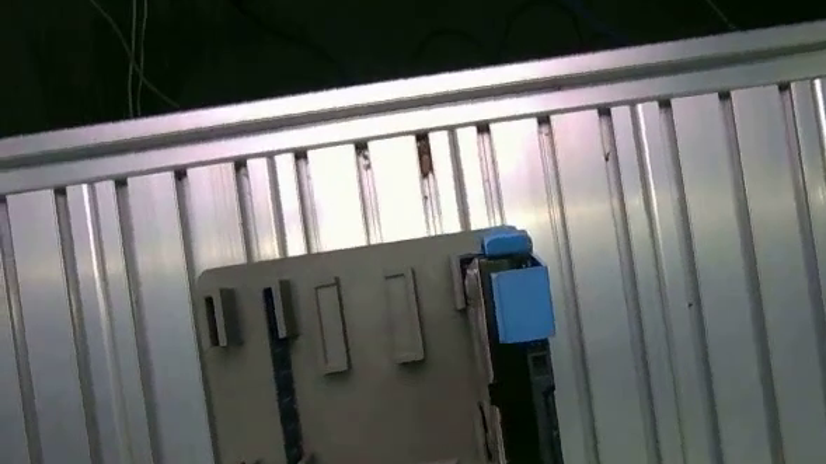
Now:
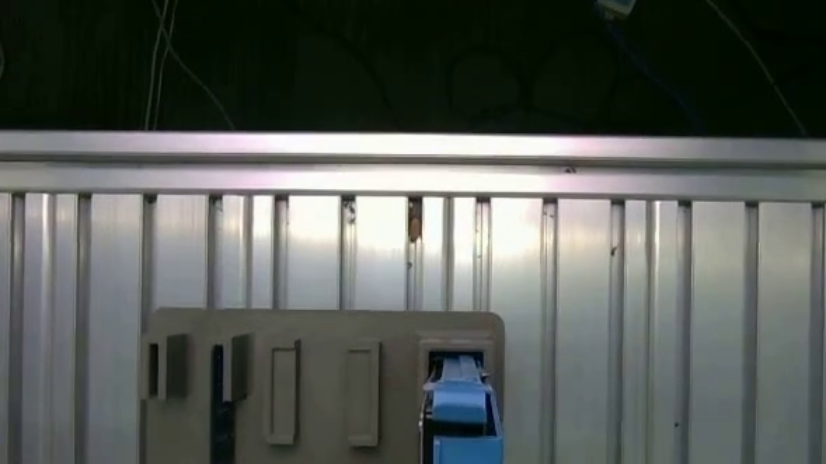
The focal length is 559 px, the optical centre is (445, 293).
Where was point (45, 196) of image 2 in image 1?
[84, 187]
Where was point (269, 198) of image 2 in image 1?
[290, 156]
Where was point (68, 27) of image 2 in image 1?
[42, 73]
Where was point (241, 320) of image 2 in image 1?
[281, 268]
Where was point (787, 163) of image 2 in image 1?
[750, 53]
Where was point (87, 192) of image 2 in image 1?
[122, 177]
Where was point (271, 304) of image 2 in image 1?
[305, 251]
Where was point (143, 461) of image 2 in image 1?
[211, 414]
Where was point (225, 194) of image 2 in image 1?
[248, 158]
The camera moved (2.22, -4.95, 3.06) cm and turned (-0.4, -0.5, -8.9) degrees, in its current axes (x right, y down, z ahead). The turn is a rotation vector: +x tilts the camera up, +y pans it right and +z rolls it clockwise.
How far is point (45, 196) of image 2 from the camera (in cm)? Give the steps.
Match in image 1: (84, 187)
Lens distortion: small
Without the rotation = (84, 187) rotated by (0.4, 0.5, 8.9) degrees = (111, 130)
Shift in x = 111 − 45 = 66 px
Pixels from centre = 111 − 445 = -334 px
Depth = (focal length × move right − pixels from centre × move ahead) / shift = (559 × 2.22 − (-334) × 3.06) / 66 = (1240.98 − (-1022.04)) / 66 = 2263.02 / 66 = 34.3 cm
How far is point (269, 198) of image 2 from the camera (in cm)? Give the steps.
Match in image 1: (290, 156)
Lens distortion: small
Without the rotation = (290, 156) rotated by (0.4, 0.5, 8.9) degrees = (318, 130)
Shift in y = 130 − 198 = -68 px
Pixels from centre = 130 − 293 = -163 px
Depth = (focal length × move down − pixels from centre × move ahead) / shift = (559 × (-4.95) − (-163) × 3.06) / (-68) = (-2767.05 − (-498.78)) / (-68) = -2268.27 / (-68) = 33.4 cm
